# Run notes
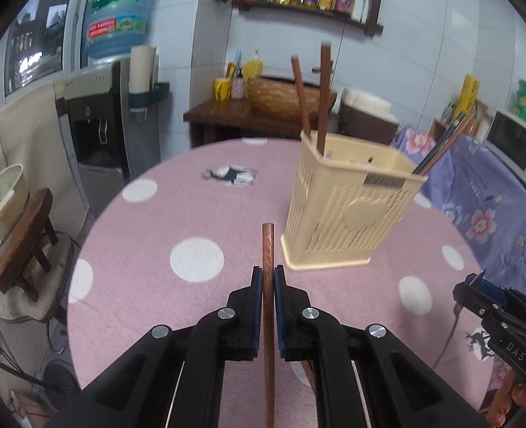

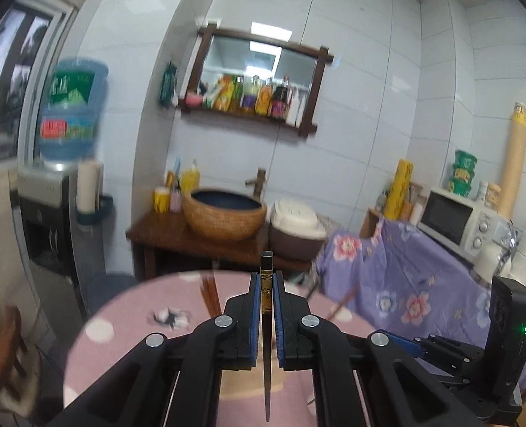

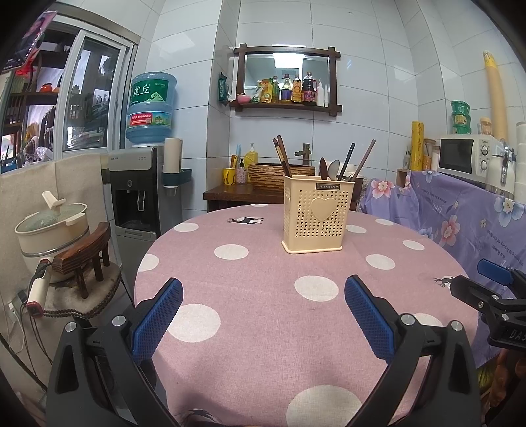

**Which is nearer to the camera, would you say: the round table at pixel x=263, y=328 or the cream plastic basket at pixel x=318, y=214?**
Going with the round table.

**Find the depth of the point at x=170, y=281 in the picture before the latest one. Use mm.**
Maybe 591 millimeters.

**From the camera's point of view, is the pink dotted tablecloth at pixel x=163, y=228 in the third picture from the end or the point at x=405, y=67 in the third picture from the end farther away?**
It would be the point at x=405, y=67 in the third picture from the end.

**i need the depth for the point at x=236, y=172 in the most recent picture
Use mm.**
Estimated at 1301 millimeters.

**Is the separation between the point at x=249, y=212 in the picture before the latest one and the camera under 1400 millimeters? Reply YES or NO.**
YES.

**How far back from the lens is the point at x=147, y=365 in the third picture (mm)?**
Estimated at 54 millimeters.

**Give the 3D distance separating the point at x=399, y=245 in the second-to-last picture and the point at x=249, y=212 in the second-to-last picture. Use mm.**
Estimated: 797 millimeters.

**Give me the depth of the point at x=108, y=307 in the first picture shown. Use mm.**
187 millimeters from the camera.

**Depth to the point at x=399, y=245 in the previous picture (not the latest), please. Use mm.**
It's about 1011 millimeters away.

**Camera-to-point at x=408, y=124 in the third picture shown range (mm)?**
Roughly 1149 millimeters from the viewpoint.

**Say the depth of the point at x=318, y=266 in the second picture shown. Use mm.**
Maybe 914 millimeters.

